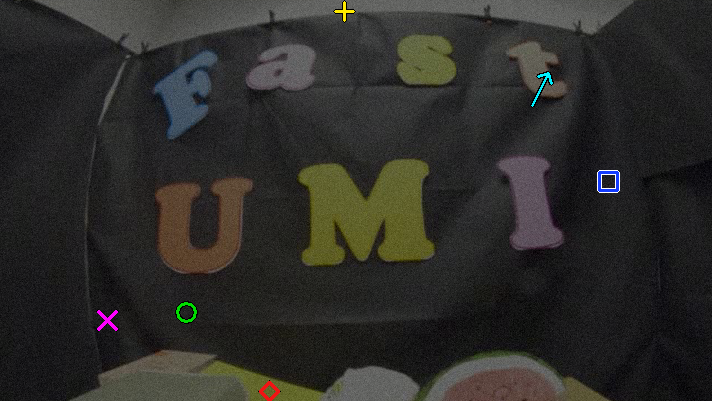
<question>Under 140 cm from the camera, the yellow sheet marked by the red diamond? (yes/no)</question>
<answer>yes</answer>
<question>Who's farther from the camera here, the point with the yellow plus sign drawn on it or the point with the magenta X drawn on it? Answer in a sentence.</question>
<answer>It's the point with the yellow plus sign drawn on it.</answer>
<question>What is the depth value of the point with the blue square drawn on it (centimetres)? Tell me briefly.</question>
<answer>About 86.6 cm.</answer>
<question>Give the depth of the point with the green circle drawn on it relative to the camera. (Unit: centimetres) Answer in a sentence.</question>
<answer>It's 87.5 cm away.</answer>
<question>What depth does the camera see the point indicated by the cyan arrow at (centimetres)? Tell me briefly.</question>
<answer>About 98.9 cm.</answer>
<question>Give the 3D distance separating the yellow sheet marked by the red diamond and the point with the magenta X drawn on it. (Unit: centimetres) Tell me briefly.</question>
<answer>approx 67.1 cm</answer>
